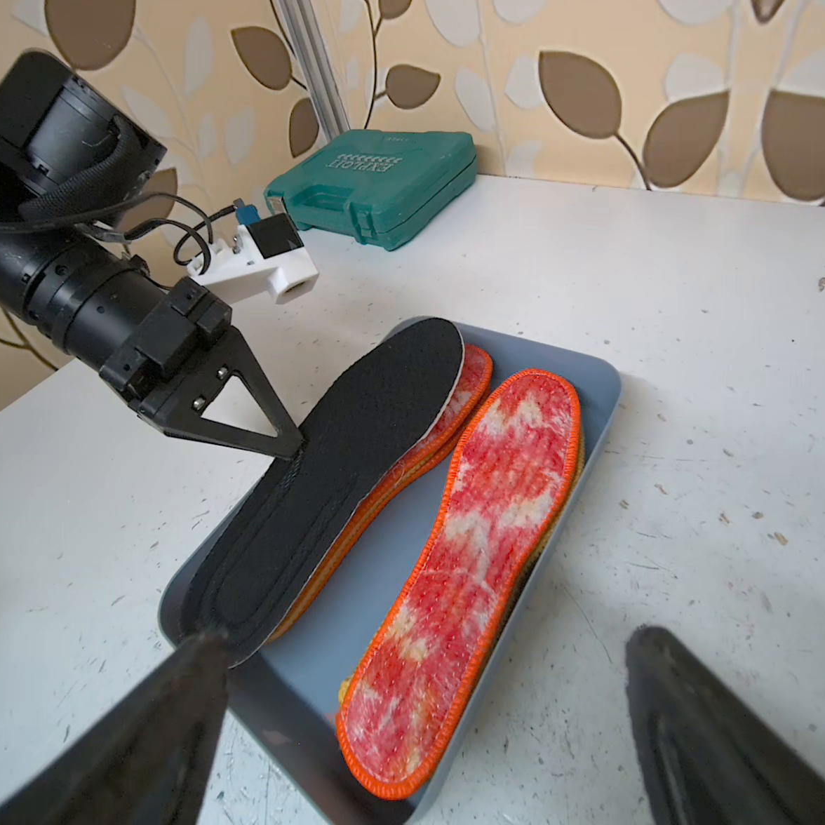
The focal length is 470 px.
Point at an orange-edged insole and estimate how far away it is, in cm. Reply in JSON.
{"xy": [516, 458], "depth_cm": 29.1}
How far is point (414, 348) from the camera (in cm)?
35.2
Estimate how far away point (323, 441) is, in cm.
32.3
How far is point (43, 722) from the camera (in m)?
0.290
